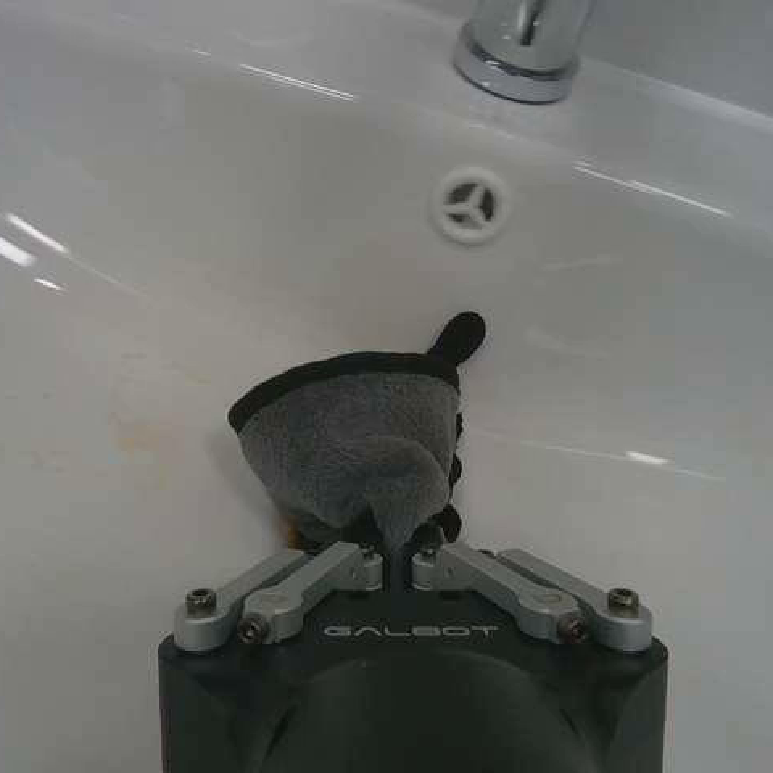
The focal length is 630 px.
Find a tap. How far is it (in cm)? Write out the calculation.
Pixel: (525, 36)
Opposite edges: (454, 51), (578, 51)
Apparent size = 578 - 454 = 124 px
Real size: about 4.6 cm
Depth = focal length * real size / apparent size = 630 * 4.6 / 124 = 23.4 cm
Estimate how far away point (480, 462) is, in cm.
25.9
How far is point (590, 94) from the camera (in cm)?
24.2
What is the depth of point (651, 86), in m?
0.255
